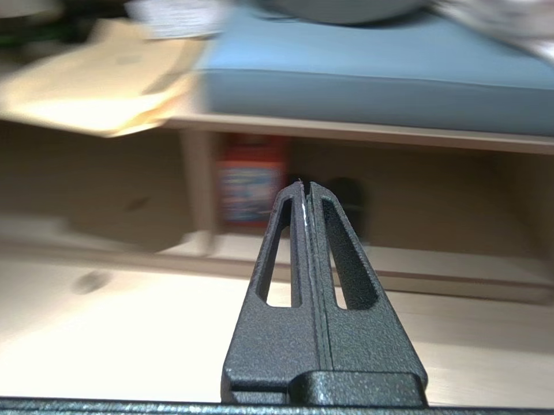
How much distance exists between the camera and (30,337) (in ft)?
2.555

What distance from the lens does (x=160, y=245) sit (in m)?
0.887

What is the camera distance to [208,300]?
0.864 metres

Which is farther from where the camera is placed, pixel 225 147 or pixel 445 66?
pixel 225 147

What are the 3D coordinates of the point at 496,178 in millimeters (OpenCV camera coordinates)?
(645, -84, 1107)

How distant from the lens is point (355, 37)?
2.192 feet

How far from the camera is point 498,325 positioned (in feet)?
2.788

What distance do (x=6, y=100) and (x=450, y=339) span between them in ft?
3.214

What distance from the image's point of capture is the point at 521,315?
869mm

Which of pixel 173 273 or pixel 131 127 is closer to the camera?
pixel 131 127

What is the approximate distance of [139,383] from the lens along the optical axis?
725 millimetres

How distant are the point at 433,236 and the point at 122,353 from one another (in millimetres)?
764

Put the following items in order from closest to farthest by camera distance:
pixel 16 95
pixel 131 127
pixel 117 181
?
1. pixel 131 127
2. pixel 16 95
3. pixel 117 181

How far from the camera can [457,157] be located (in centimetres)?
117.2

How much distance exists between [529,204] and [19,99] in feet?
3.747

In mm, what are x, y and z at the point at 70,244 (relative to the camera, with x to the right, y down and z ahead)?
(-491, 87, 880)

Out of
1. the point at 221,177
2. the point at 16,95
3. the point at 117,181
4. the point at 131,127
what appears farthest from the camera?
the point at 117,181

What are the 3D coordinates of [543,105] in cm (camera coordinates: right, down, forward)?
(42.6, -16.3, 60.3)

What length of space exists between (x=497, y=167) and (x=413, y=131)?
63.6 cm

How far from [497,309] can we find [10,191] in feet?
4.189

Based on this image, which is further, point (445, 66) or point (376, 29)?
point (376, 29)

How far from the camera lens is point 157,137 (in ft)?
3.899

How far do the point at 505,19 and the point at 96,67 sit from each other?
75.5 cm
